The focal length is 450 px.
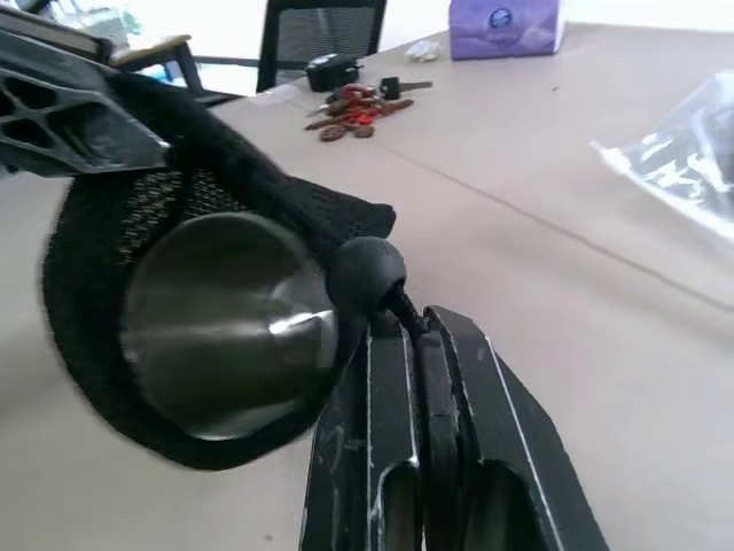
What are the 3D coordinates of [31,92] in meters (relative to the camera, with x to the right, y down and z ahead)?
(-0.077, -0.043, 0.104)

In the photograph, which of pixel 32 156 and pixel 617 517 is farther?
pixel 617 517

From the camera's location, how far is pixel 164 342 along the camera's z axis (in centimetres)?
11.9

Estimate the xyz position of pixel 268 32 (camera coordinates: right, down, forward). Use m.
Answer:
(-0.213, -0.559, 1.030)

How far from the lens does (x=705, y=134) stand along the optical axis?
232 mm

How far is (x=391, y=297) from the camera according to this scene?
9.1cm

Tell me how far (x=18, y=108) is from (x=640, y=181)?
259 millimetres

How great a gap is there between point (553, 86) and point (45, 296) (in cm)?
44.7

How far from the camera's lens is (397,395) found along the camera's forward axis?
0.215 feet

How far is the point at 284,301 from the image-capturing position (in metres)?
0.120

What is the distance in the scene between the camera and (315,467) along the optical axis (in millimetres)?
59

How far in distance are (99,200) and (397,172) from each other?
0.813ft

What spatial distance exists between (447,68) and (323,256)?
1.618 ft

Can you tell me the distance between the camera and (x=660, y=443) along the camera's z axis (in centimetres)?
15.0

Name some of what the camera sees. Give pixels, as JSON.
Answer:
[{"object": "round cord stopper", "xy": [367, 270]}]

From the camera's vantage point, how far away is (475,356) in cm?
7.3

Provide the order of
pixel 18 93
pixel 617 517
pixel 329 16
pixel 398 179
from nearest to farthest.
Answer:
pixel 18 93 < pixel 617 517 < pixel 398 179 < pixel 329 16
